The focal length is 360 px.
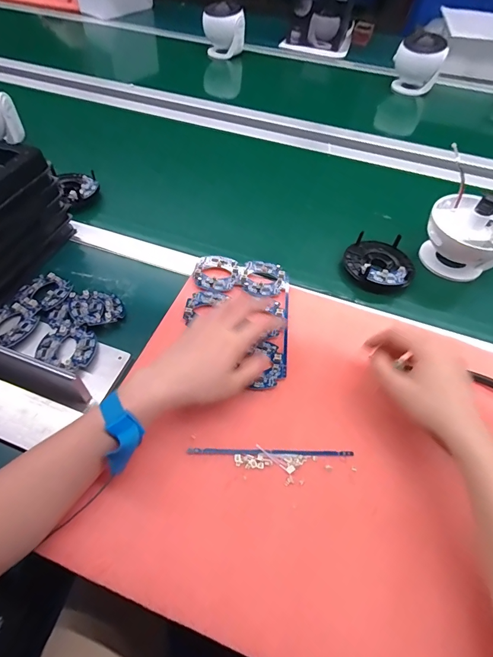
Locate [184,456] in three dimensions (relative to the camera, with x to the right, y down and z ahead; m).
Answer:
(-0.063, 0.129, 0.351)

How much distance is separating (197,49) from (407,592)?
1885 mm

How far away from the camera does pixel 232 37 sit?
1025 mm

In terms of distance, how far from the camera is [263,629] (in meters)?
0.283

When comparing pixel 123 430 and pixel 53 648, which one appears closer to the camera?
pixel 123 430

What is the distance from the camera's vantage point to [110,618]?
0.451 meters

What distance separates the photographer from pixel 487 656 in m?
0.261

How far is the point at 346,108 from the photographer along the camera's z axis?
1219mm

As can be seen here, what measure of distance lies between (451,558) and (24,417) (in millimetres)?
423

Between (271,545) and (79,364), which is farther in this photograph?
(79,364)

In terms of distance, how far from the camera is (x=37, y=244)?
19.30 inches

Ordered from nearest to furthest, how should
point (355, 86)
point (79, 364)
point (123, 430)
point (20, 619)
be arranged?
point (123, 430)
point (79, 364)
point (20, 619)
point (355, 86)

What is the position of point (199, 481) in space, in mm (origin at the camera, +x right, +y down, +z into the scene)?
(-47, 150, 342)

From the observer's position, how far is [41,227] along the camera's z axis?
0.487 m

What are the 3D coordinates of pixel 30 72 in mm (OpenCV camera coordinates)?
(-481, -568, 776)

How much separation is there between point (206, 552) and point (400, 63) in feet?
3.983

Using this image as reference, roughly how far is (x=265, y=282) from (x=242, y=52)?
0.969 metres

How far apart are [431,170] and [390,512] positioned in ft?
2.176

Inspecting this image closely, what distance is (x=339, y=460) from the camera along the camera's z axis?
0.366 m

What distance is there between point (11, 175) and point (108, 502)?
39.6 centimetres

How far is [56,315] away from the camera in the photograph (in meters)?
0.440

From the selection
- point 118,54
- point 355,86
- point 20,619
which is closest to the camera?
point 20,619
